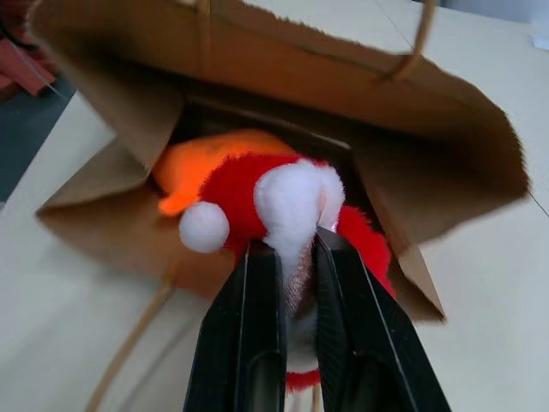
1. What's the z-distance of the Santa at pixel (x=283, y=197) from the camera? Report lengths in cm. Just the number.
9.0
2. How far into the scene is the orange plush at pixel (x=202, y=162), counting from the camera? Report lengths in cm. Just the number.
19.1
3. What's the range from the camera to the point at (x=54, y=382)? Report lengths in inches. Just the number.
6.2
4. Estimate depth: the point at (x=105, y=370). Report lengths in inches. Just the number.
6.4
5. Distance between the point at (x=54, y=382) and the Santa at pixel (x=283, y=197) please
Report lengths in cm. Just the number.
15.1
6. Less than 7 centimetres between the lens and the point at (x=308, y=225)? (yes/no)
no
